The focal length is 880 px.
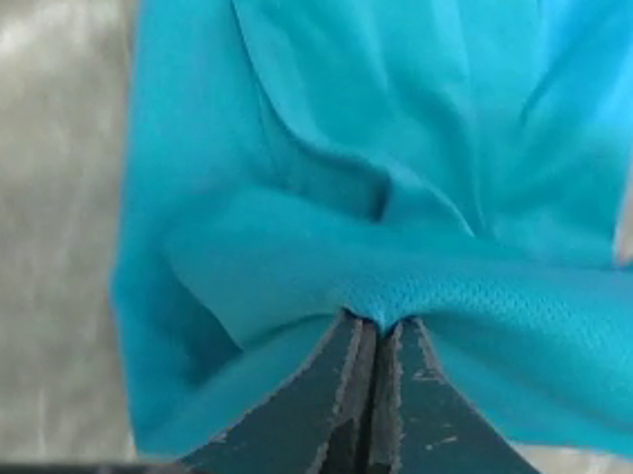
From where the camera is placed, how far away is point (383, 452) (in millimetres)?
87

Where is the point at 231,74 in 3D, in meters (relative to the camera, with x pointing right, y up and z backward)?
(-0.028, 0.056, -0.305)

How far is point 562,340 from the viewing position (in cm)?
16.2

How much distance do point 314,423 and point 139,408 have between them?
0.212m

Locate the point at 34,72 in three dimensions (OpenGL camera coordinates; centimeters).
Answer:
(-8.5, 5.0, -27.8)

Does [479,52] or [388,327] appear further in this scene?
[479,52]

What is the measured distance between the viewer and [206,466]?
82 mm

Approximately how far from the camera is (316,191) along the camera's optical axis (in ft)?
1.044

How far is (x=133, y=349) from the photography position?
0.962 feet

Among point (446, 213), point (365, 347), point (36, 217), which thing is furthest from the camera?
point (446, 213)

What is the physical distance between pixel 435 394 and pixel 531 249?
277 mm

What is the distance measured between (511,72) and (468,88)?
2.5cm

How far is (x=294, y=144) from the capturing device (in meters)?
0.315

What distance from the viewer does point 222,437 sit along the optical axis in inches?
3.56

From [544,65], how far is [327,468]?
319mm

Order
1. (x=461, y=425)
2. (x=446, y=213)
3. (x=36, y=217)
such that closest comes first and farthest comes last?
(x=461, y=425) < (x=36, y=217) < (x=446, y=213)

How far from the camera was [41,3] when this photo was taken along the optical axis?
277 millimetres

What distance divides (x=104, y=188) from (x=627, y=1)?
0.817 ft

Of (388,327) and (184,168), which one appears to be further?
(184,168)

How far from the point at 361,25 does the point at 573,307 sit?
186 mm

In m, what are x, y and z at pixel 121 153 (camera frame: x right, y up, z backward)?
(-0.062, 0.027, -0.293)

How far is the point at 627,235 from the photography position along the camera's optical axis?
0.409 meters

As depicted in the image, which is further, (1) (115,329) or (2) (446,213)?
(2) (446,213)
